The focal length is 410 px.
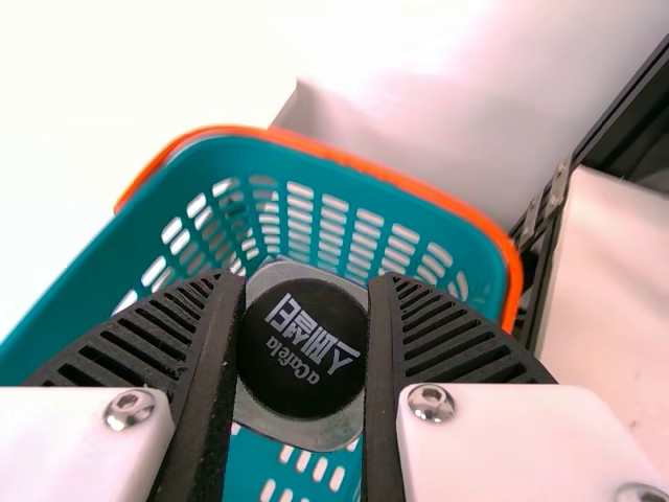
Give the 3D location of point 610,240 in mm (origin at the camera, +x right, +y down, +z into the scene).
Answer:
(242, -4, 353)

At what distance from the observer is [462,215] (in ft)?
0.994

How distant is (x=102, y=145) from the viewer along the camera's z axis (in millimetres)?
530

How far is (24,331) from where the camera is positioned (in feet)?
0.763

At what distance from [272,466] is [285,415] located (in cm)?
32.2

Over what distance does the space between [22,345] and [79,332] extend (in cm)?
3.8

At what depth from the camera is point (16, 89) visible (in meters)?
0.571

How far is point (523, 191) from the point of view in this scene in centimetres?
67.4

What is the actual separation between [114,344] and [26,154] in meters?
0.570

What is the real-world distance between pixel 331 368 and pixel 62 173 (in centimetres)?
53.7

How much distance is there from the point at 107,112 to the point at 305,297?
57.7cm

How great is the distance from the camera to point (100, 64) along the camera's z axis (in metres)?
0.605

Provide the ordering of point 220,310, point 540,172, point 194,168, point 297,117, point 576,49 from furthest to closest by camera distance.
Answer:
point 297,117
point 540,172
point 576,49
point 194,168
point 220,310

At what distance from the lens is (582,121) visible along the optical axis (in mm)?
535

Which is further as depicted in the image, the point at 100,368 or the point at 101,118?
the point at 101,118

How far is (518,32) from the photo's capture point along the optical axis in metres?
0.477

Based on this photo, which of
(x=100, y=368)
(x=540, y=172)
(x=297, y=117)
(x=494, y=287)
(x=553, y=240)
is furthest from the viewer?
(x=297, y=117)

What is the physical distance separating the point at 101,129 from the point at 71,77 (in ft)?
0.395

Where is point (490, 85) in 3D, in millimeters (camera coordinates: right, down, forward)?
(210, -214, 545)

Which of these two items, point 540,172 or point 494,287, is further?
point 540,172

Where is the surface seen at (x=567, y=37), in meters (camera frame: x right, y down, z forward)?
(0.266, -0.237, 0.462)

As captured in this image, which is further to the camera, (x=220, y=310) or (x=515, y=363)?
(x=220, y=310)

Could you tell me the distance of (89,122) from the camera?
0.548m
